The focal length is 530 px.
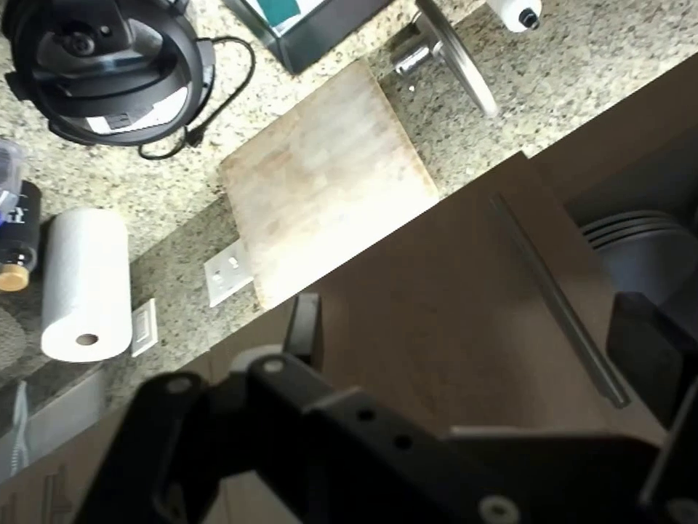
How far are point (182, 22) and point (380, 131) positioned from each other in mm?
384

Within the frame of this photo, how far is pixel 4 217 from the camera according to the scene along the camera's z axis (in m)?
0.940

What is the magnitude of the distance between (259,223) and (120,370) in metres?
0.469

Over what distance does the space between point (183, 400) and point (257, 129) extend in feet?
3.500

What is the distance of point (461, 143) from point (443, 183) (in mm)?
78

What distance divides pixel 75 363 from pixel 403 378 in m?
1.060

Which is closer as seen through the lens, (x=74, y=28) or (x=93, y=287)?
(x=74, y=28)

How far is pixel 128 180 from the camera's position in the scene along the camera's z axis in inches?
44.32

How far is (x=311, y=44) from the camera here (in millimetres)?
1058

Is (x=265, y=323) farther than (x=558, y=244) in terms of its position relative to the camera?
Yes

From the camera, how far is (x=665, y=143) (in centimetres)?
44.9

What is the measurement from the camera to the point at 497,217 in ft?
1.599

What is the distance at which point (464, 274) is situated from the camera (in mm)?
482

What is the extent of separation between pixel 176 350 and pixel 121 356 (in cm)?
17.2

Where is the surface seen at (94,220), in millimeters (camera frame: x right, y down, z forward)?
(-533, -88, 1143)

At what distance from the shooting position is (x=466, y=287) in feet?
1.561

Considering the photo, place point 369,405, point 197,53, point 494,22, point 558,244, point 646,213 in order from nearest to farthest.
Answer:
point 369,405, point 558,244, point 646,213, point 197,53, point 494,22

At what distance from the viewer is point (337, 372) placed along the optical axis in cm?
51.3

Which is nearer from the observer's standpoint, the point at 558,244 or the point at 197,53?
the point at 558,244

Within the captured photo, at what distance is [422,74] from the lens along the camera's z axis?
1032mm

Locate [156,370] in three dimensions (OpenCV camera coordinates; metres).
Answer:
(-0.395, 0.223, 1.116)

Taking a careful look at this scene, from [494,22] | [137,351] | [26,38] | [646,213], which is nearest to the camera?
[646,213]

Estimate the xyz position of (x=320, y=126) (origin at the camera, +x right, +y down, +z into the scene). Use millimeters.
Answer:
(-55, -263, 1038)
